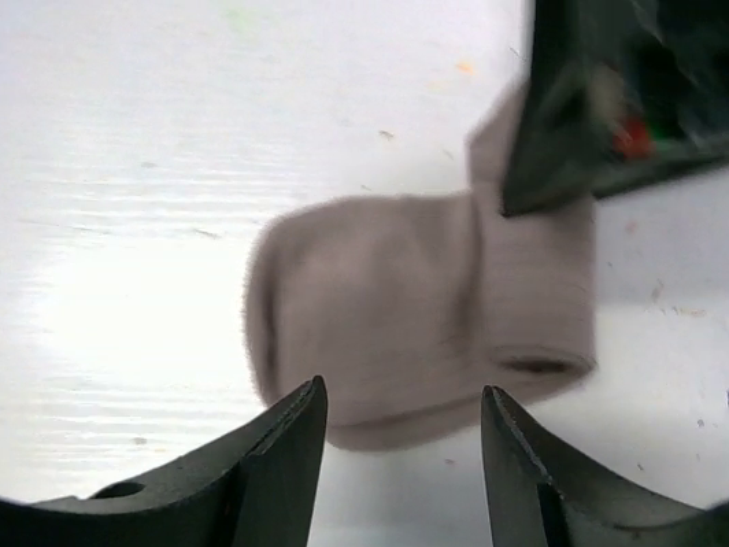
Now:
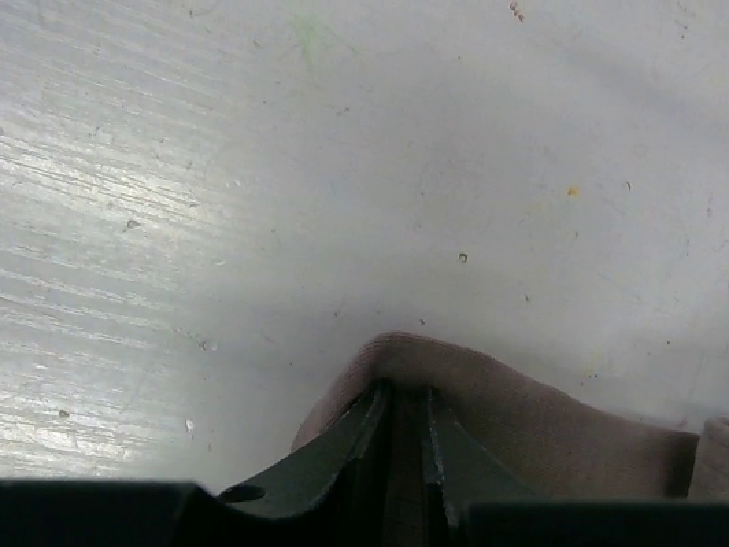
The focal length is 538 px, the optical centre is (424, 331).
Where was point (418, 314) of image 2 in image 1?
[366, 190]
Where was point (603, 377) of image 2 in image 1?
hidden
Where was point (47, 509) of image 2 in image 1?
on the gripper
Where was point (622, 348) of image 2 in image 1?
hidden
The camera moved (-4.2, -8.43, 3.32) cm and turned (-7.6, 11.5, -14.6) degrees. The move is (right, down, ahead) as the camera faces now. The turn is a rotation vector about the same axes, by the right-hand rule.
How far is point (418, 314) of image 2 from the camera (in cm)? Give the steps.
Same point in image 1: (366, 190)
Lens distortion: small
Corrected for the turn = (366, 190) rotated by (7.6, -11.5, 14.6) degrees = (299, 79)
Disparity in y = 79 - 314 = -235 px
Pixels from centre = 79 - 331 = -252 px
Depth = (focal length × move down - pixels from centre × move ahead) / disparity = (538 × (-8.43) - (-252) × 3.32) / (-235) = (-4535.34 - (-836.64)) / (-235) = -3698.7 / (-235) = 15.7 cm
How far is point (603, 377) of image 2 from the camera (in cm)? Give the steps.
Same point in image 1: hidden, so can't triangulate
Depth by eye ≈ 18.0 cm
